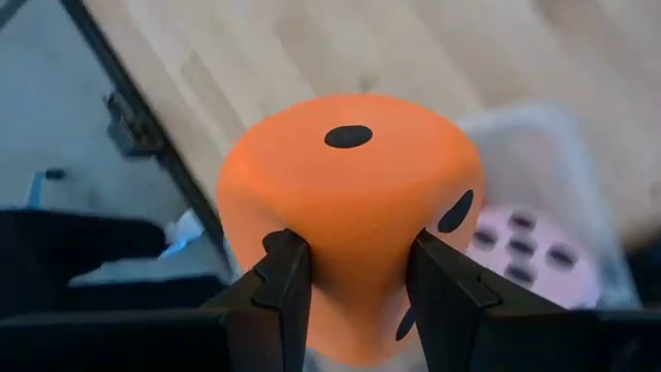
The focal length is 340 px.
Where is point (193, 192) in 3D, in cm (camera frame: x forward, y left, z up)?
(43.6, 17.7, -1.1)

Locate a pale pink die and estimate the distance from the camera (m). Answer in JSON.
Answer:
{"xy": [529, 261], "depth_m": 0.227}

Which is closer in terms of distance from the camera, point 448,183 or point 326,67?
point 448,183

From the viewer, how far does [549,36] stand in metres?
0.337

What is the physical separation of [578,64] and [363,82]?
217mm

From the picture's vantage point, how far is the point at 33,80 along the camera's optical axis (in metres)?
1.506

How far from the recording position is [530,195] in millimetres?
352

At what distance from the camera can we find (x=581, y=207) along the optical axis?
343 mm

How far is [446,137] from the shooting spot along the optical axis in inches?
4.69

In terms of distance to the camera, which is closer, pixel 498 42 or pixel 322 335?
pixel 322 335

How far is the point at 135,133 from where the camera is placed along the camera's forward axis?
397mm

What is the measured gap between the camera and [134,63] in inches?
17.49

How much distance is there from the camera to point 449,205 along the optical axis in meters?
0.108

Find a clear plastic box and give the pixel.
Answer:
(537, 134)

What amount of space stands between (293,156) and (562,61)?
0.352 metres

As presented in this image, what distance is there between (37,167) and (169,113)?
156.9 cm

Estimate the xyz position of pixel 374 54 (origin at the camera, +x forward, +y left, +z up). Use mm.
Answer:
(376, -50, 146)

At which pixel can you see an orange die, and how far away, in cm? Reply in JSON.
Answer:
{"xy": [351, 196], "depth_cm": 9.4}

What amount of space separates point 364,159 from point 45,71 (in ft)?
6.389

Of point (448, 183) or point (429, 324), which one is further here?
point (448, 183)
